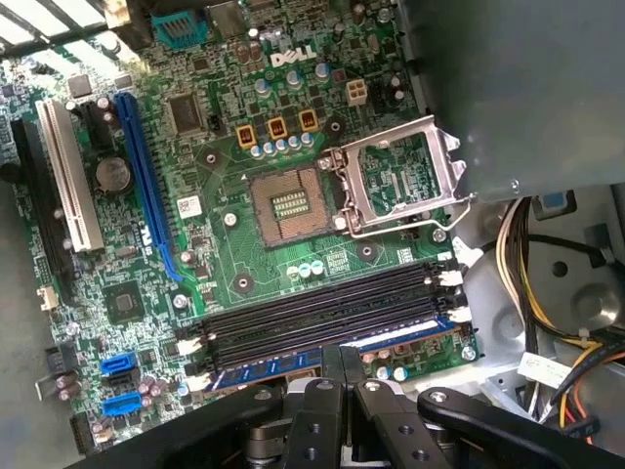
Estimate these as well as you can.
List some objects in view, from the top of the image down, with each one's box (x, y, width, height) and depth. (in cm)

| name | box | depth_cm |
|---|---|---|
| green computer motherboard | [0, 0, 478, 454] | 22.7 |
| bundled power cable | [495, 197, 106, 219] | 22.3 |

